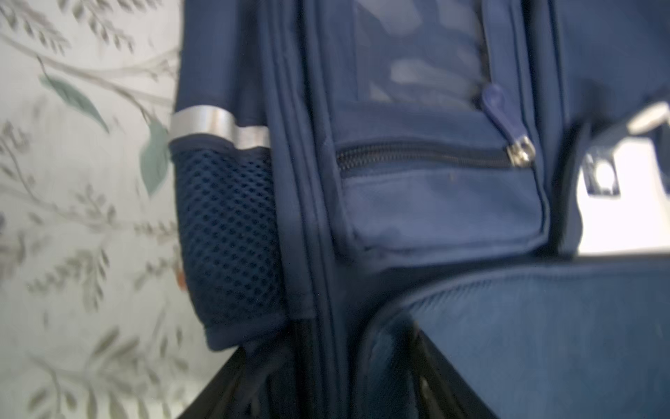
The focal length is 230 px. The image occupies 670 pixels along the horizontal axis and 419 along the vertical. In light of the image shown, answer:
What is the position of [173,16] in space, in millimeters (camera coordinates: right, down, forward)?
(-97, -108, 142)

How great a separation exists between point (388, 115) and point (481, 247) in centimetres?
6.3

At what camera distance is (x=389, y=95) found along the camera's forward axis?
10.1cm

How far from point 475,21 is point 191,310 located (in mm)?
197

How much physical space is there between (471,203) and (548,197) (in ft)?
0.145

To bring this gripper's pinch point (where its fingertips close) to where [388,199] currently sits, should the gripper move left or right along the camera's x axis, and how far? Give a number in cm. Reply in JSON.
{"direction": "right", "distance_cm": 2.1}

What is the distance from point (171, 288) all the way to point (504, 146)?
16.9 centimetres

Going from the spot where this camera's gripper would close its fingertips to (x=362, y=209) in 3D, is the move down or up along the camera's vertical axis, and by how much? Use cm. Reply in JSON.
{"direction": "up", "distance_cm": 5.1}

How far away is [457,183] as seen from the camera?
0.316 ft

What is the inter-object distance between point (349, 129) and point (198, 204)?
6.0cm

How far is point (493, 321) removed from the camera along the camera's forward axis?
95mm

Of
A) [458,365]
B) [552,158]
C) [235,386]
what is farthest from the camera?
[552,158]

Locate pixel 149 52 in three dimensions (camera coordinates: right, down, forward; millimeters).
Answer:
(-106, -84, 134)

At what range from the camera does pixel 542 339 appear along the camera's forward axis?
0.100 metres

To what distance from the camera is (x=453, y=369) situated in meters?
0.070

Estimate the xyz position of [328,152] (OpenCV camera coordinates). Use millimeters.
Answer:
(-3, -20, 87)

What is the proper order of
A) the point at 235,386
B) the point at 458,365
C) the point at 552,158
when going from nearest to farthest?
the point at 235,386
the point at 458,365
the point at 552,158

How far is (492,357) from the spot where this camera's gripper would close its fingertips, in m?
0.065

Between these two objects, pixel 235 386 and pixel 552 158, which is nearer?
pixel 235 386

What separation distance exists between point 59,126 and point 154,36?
67 millimetres

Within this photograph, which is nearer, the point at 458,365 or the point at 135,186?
the point at 458,365

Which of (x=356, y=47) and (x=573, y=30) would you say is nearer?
(x=356, y=47)

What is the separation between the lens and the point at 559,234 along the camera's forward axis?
10.6 centimetres

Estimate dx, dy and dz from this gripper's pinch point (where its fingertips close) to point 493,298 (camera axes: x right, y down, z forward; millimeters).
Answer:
(65, -17, 1)

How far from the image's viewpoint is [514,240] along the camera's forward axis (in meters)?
0.099

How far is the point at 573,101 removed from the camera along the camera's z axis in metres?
0.120

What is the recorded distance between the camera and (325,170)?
87 mm
